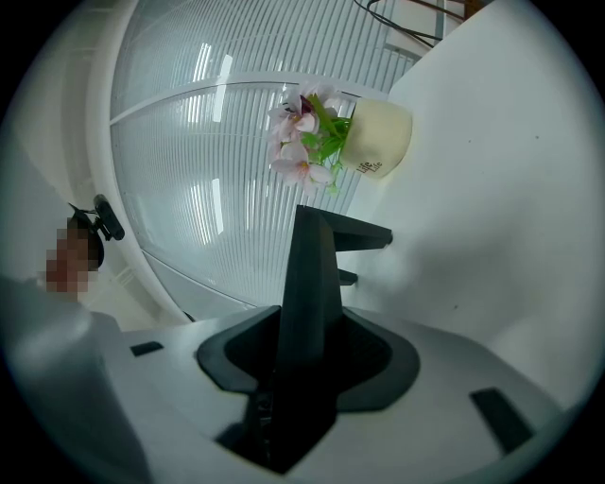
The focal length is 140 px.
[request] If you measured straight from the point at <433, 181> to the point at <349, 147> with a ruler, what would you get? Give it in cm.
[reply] 10.8 centimeters
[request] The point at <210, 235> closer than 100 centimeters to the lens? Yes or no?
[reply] Yes
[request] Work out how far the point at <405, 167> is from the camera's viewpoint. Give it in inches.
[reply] 5.8 inches
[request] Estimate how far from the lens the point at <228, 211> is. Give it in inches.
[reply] 20.6 inches
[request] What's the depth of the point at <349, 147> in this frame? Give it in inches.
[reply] 6.3 inches
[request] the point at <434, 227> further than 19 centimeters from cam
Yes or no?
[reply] No
